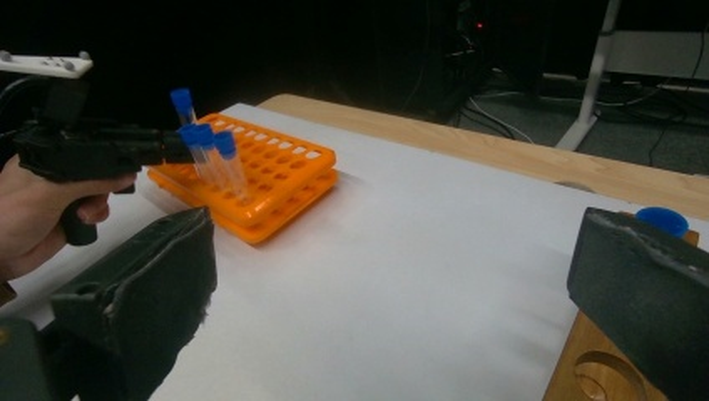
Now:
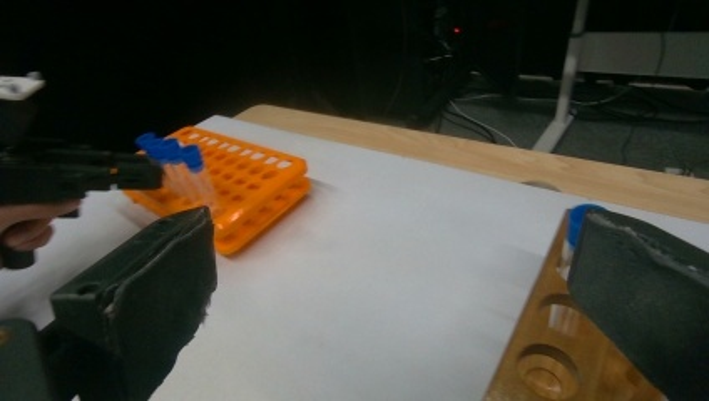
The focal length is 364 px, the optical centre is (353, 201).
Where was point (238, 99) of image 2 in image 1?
[260, 88]
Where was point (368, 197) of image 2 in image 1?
[396, 192]
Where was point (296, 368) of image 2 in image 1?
[325, 361]
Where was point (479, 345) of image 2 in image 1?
[513, 347]
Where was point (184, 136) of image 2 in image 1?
[211, 122]
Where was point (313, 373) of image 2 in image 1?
[342, 367]
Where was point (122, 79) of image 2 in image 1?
[146, 64]
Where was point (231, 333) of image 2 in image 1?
[258, 322]
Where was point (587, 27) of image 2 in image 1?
[618, 25]
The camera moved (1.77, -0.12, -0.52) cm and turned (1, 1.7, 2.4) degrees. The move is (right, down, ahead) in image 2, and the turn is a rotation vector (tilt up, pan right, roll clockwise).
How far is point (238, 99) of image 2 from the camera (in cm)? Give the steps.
Match in image 1: (260, 88)
Lens distortion: small
With the camera's turn undone = (260, 88) rotated by (-1, -1.7, -2.4) degrees = (244, 98)
Shift in x = 244 - 238 = 6 px, too small to triangulate
Estimated depth ~ 144.0 cm
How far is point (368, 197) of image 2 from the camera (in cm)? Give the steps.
Match in image 1: (396, 192)
Lens distortion: small
With the camera's turn undone = (396, 192) rotated by (-1, -1.7, -2.4) degrees = (385, 197)
Shift in x = 385 - 368 = 17 px
Pixels from centre = 385 - 353 = 32 px
Depth = (focal length * move right - pixels from centre * move ahead) / shift = (364 * 1.77 - 32 * (-0.52)) / 17 = (644.28 - (-16.64)) / 17 = 660.92 / 17 = 38.9 cm
